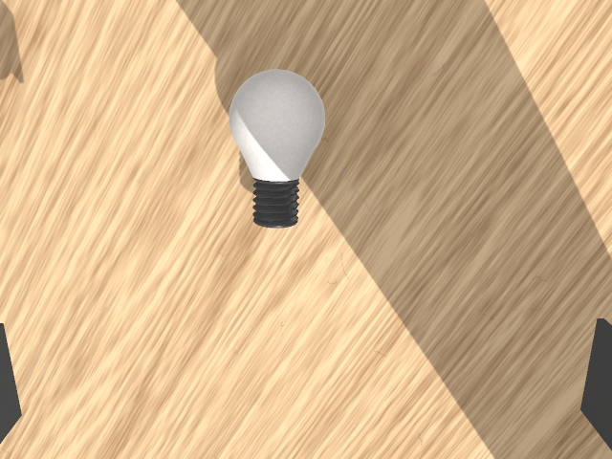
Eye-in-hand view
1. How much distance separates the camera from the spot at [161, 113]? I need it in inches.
6.7 in
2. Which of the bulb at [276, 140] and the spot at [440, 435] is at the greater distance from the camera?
the spot at [440, 435]
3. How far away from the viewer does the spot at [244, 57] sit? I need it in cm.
16.5 cm
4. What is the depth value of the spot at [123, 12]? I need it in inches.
6.4 in
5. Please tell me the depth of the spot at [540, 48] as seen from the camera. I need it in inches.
6.4 in
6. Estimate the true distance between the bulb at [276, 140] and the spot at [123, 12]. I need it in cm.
6.3 cm
